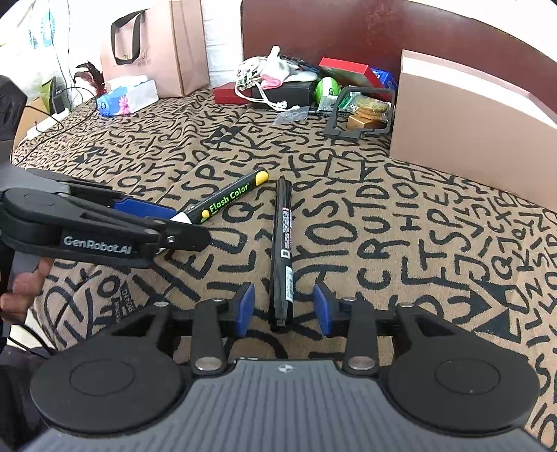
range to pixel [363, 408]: 4.2 centimetres
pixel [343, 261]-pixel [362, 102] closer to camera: pixel [343, 261]
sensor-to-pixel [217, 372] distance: 5.4 centimetres
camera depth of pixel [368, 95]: 41.2 centimetres
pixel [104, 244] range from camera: 9.4 centimetres
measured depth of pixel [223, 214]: 23.1 centimetres
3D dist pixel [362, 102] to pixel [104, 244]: 37.2 centimetres
